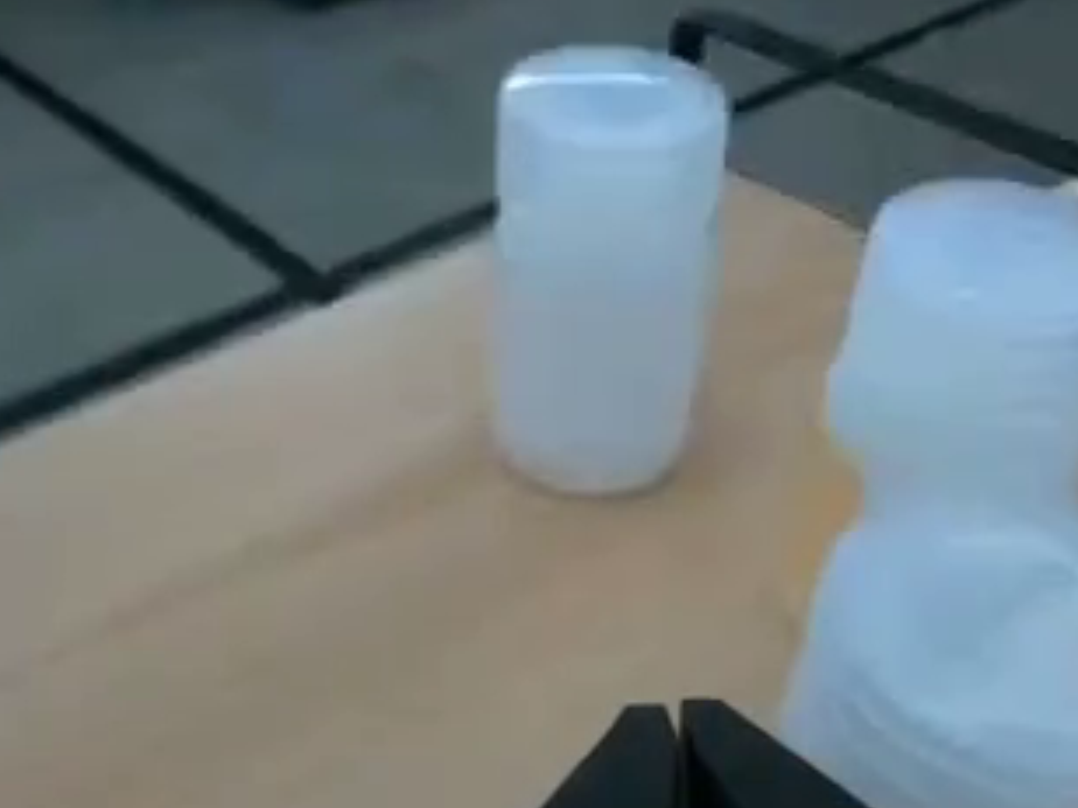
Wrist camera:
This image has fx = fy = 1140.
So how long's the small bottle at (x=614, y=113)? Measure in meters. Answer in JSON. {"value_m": 0.066}
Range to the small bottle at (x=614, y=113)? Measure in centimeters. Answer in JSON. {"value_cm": 15.3}
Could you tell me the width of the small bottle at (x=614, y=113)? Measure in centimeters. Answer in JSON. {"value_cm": 3.1}
